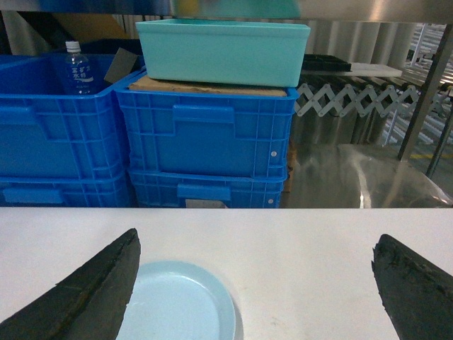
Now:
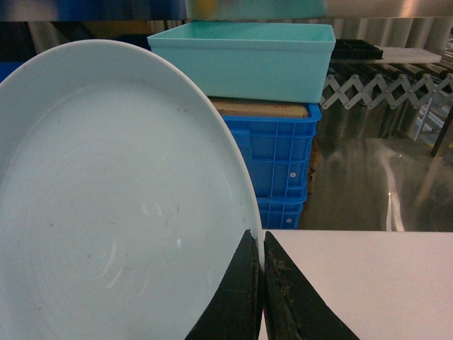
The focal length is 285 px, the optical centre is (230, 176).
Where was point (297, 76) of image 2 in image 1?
[277, 61]
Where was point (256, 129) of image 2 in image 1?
[239, 106]
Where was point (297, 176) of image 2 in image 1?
[278, 155]
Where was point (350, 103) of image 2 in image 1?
[323, 111]
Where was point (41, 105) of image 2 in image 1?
out of view
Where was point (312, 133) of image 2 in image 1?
[291, 111]
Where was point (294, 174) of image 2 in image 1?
[275, 153]
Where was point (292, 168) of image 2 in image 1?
[273, 146]
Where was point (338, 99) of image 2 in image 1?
[312, 107]
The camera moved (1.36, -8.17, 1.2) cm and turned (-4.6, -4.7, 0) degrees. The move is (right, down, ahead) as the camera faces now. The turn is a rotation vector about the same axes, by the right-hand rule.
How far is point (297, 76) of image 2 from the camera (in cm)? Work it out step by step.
Match in image 1: (277, 61)
Lens distortion: small
With the camera's turn undone = (277, 61) rotated by (4.6, 4.7, 0) degrees = (304, 31)
Parallax in y = 31 - 76 = -45 px
Pixels from centre = 31 - 176 = -145 px
Depth = (focal length * move down - pixels from centre * move ahead) / parallax = (285 * (-8.17) - (-145) * 1.2) / (-45) = (-2328.45 - (-174)) / (-45) = -2154.45 / (-45) = 47.9 cm
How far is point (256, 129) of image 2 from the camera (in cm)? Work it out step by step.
Match in image 1: (239, 106)
Lens distortion: small
With the camera's turn undone = (239, 106) rotated by (4.6, 4.7, 0) degrees = (263, 81)
Parallax in y = 81 - 129 = -48 px
Pixels from centre = 81 - 176 = -95 px
Depth = (focal length * move down - pixels from centre * move ahead) / parallax = (285 * (-8.17) - (-95) * 1.2) / (-48) = (-2328.45 - (-114)) / (-48) = -2214.45 / (-48) = 46.1 cm
